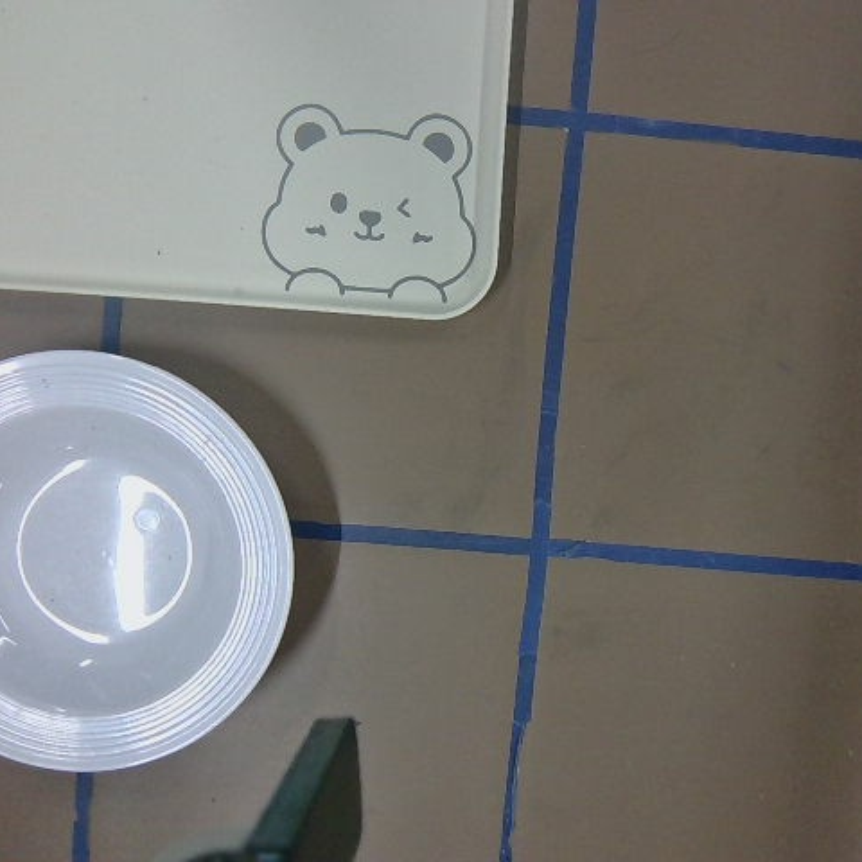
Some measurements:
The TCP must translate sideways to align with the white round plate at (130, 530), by 24 cm left.
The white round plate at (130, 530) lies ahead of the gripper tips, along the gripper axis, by 30 cm.
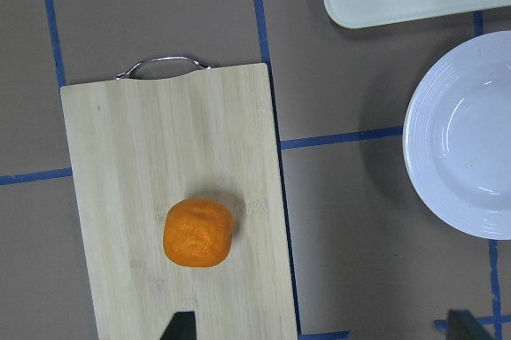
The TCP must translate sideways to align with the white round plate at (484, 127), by 21 cm right.
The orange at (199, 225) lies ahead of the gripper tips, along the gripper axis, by 25 cm.
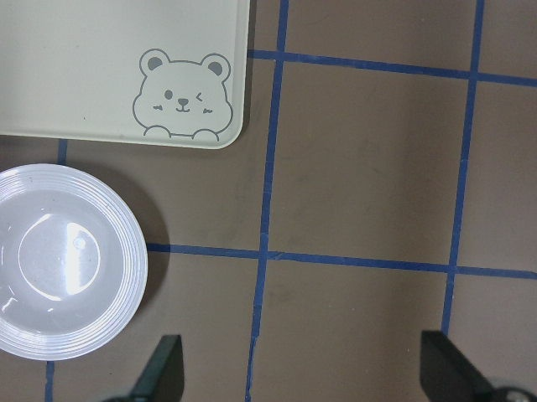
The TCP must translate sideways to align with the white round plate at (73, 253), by 24 cm left.
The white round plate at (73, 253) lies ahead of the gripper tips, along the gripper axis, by 30 cm.
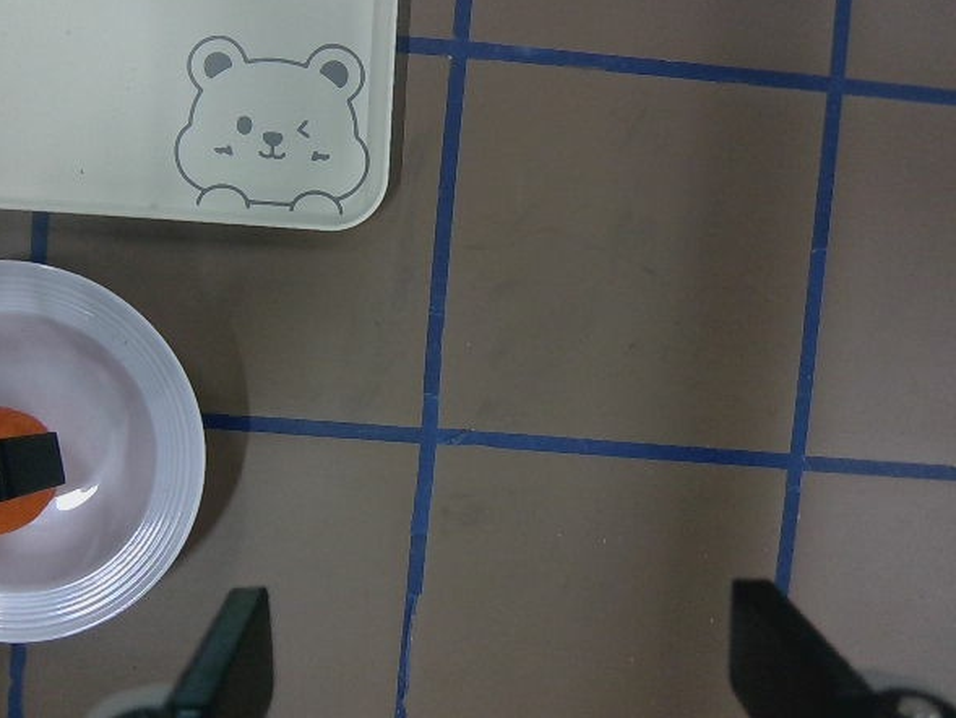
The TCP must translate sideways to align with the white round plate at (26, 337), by 25 cm left.
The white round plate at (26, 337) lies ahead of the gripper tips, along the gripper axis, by 28 cm.
